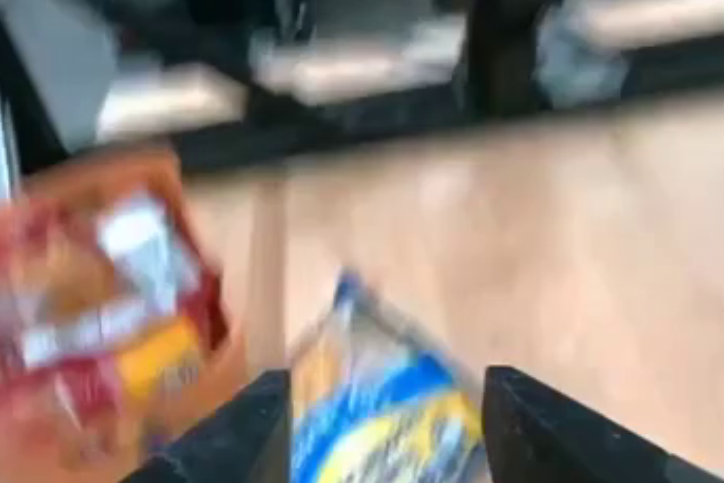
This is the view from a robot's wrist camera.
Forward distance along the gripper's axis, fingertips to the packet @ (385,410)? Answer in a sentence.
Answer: The approach-axis offset between the TCP and the packet @ (385,410) is 0.162 m.
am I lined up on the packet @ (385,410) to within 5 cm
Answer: nope
